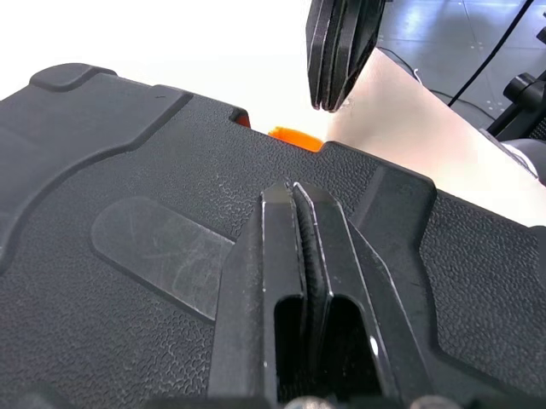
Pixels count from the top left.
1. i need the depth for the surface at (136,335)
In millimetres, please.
94
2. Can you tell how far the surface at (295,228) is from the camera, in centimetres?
7.0
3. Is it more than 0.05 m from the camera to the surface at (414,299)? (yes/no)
Yes.
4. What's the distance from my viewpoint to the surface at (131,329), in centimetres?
9.5
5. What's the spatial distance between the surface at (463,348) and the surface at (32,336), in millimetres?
125
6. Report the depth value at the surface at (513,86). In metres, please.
0.601
